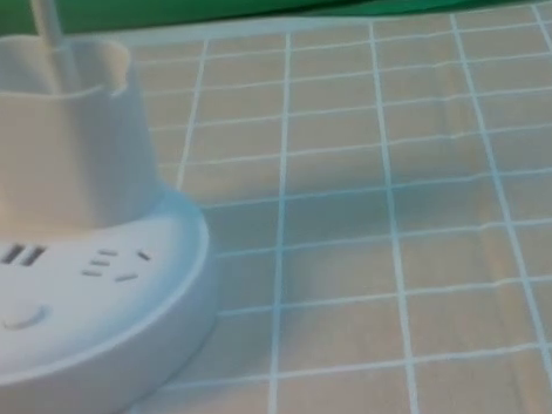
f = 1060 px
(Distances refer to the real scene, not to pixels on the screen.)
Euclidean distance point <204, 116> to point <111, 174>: 15.0 cm
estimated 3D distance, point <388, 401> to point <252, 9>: 35.0 cm
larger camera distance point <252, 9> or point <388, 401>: point <252, 9>
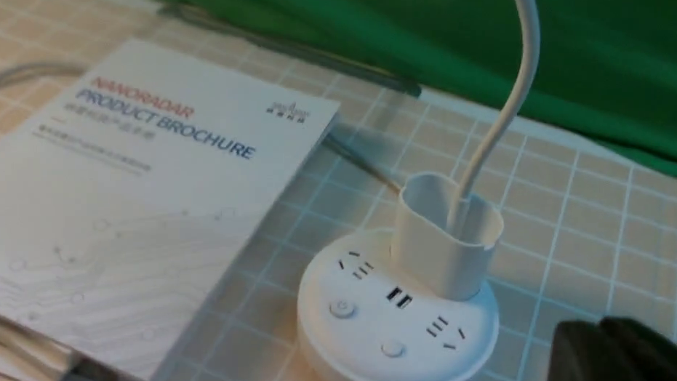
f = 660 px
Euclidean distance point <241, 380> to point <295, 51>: 36.8 cm
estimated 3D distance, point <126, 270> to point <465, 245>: 21.2 cm
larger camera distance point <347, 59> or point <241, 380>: point <347, 59>
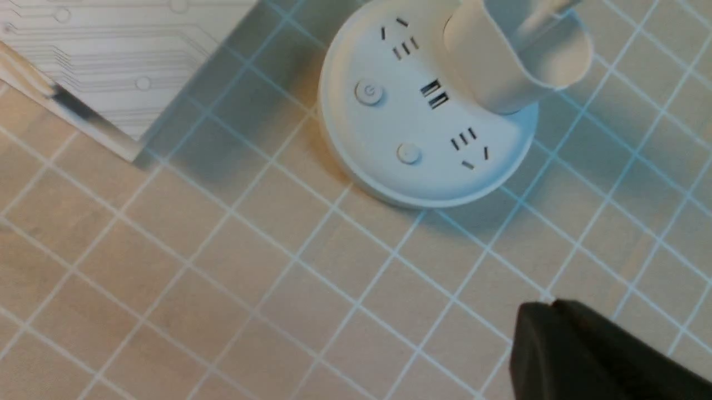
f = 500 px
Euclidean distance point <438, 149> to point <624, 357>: 21.1 cm
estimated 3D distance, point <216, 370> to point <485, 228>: 18.5 cm
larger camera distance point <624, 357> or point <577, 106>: point <577, 106>
